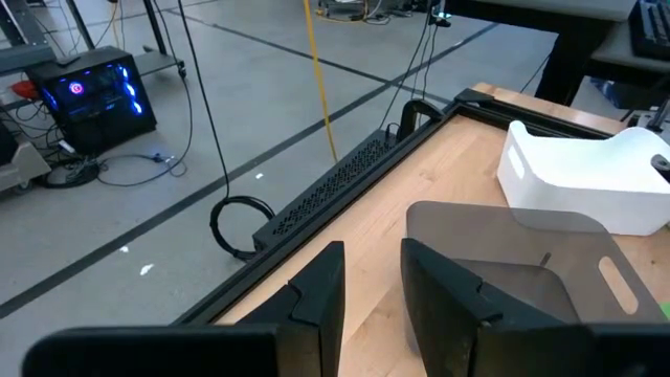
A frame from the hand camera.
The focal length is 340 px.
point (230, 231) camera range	60.0 in
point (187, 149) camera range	80.1 in
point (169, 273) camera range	54.0 in
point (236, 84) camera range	107.7 in
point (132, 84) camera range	78.8 in
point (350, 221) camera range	17.4 in
